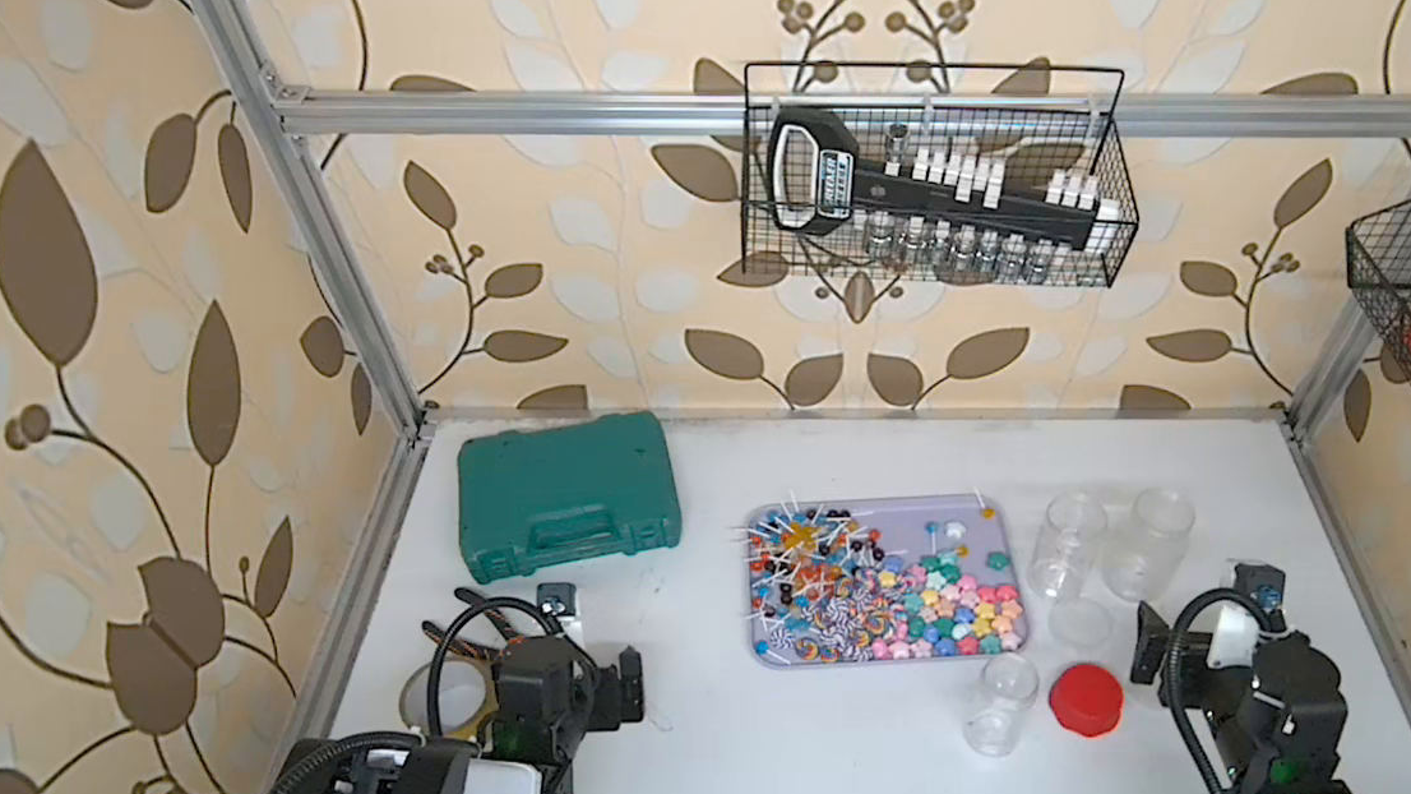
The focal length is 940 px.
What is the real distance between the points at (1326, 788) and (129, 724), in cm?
93.5
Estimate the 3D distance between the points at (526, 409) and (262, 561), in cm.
39.6
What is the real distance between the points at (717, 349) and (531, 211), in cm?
27.3
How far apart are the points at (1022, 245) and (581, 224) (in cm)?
48.7
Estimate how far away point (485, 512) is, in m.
1.076
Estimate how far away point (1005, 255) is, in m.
0.893
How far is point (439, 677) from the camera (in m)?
0.825
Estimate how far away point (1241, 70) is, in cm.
91.2
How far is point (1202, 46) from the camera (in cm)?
89.6
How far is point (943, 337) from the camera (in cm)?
117.2
